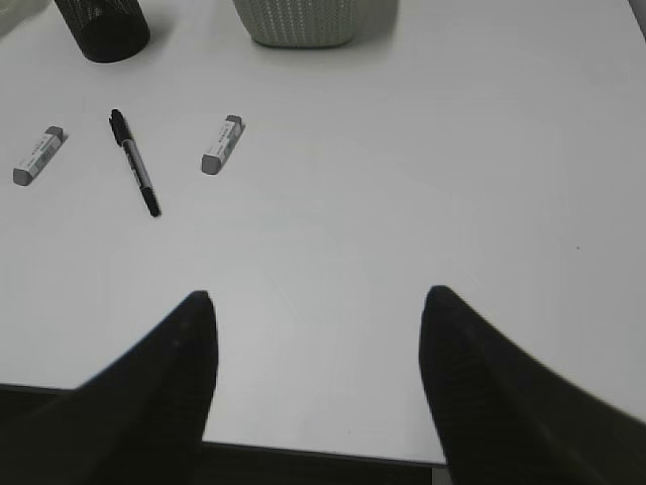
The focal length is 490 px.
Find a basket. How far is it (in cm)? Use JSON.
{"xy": [298, 20], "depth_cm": 48.9}
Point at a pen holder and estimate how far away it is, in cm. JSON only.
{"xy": [102, 24], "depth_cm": 51.0}
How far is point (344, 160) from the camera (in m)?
0.44
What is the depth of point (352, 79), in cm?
49.5
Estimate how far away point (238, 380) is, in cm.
33.3
